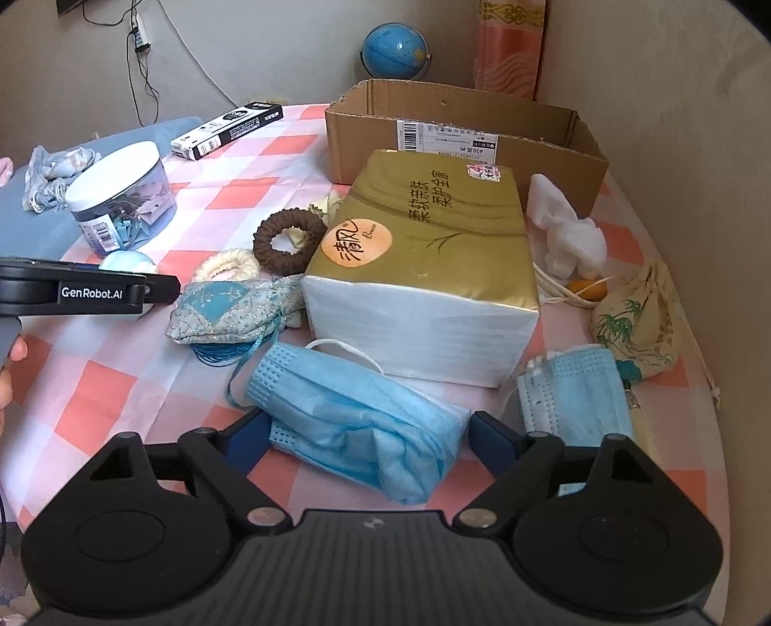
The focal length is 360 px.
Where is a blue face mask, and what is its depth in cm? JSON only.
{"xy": [349, 420], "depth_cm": 11.6}
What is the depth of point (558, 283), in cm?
21.5
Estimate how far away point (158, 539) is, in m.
0.044
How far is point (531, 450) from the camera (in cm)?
8.1
